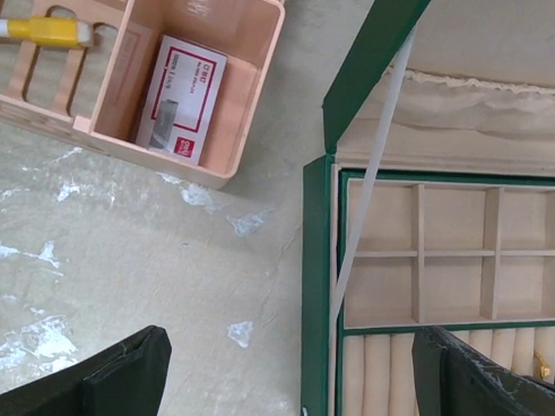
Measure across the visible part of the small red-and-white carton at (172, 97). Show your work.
Real span ≈ 3.6 cm
Opposite edges: (150, 92), (213, 109)
Span in the image = √((213 - 150)² + (109 - 92)²) = 65 px
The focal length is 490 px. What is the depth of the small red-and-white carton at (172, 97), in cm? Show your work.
Distance from the camera = focal length × real span / span in the image = 490 × 3.6 / 65 = 27.1 cm
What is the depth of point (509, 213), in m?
0.30
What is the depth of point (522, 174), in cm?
28.4
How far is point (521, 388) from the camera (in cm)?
9.6
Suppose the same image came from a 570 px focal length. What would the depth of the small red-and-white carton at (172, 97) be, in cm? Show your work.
Distance from the camera = focal length × real span / span in the image = 570 × 3.6 / 65 = 31.6 cm
